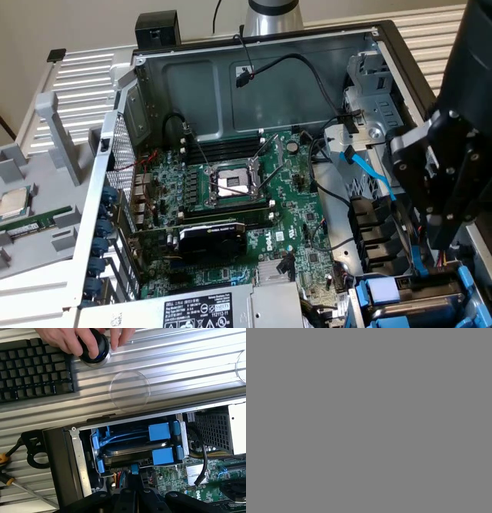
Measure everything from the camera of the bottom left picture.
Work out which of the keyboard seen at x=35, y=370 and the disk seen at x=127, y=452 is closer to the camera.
the disk
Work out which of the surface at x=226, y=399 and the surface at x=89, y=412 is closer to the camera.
the surface at x=226, y=399
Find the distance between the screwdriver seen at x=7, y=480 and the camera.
36.2 centimeters
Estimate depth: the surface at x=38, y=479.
37.3 centimeters
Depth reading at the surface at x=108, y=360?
34.8 centimeters
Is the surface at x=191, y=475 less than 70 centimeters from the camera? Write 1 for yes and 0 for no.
1
